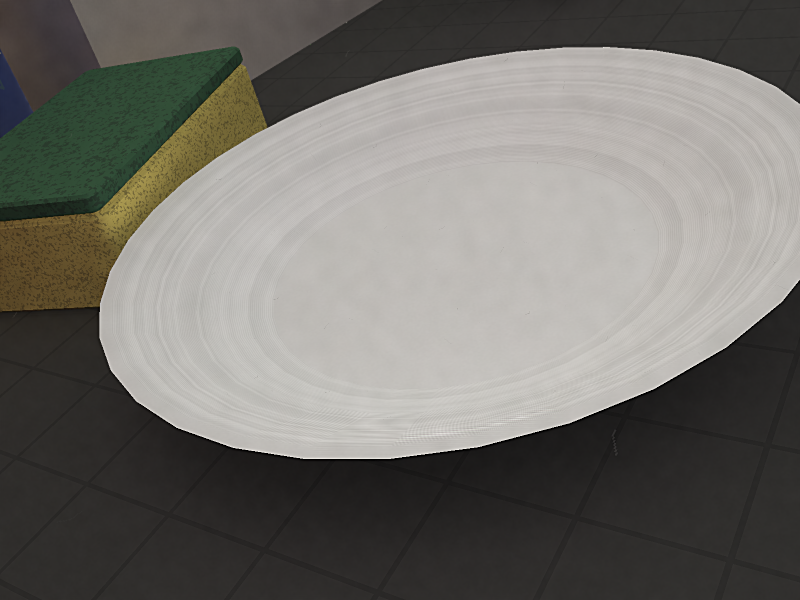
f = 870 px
* **far object the point at 711,169 vs the point at 230,42:** the point at 230,42
* **depth order the sponge @ 109,168 vs the point at 155,38 - farther:** the point at 155,38
* **the plate @ 462,254 camera distance:** 9 inches
* **the point at 239,135 depth from viewpoint:** 12 inches
* **the point at 175,242 distance to camera:** 10 inches
* **the point at 355,118 depth value:** 11 inches
* **the point at 122,52 distance from viewpoint:** 14 inches
